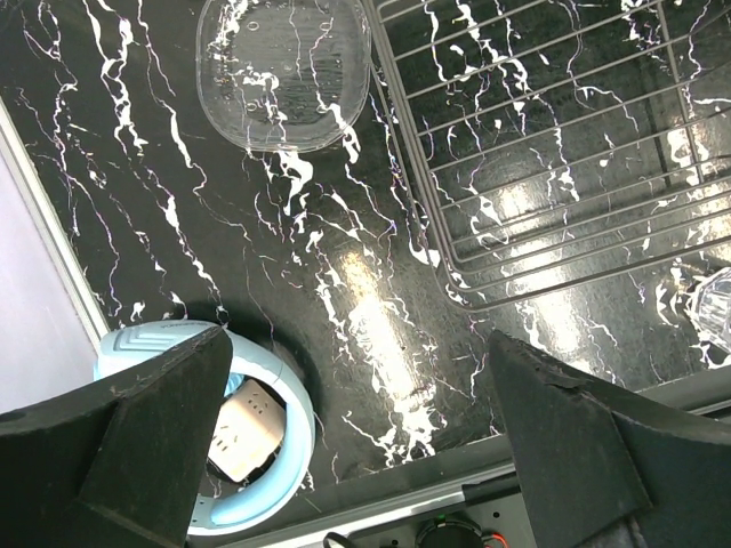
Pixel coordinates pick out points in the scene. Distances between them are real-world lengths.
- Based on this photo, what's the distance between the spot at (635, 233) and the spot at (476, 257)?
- About 13.2 centimetres.
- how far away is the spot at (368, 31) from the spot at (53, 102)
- 29.7 centimetres or so.
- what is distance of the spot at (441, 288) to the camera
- That's 38.7 centimetres.
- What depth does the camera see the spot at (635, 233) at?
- Its depth is about 36.1 centimetres.
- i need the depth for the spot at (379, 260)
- Depth: 39.1 centimetres.
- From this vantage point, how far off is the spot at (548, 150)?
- Close to 36.0 centimetres.
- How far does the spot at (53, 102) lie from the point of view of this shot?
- The depth is 40.6 centimetres.
